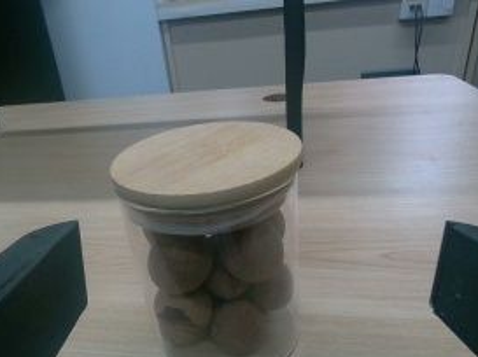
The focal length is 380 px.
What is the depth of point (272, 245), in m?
0.13
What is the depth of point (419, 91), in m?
0.51
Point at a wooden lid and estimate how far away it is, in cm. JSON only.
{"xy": [202, 167], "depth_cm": 12.8}
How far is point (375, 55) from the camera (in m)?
1.50
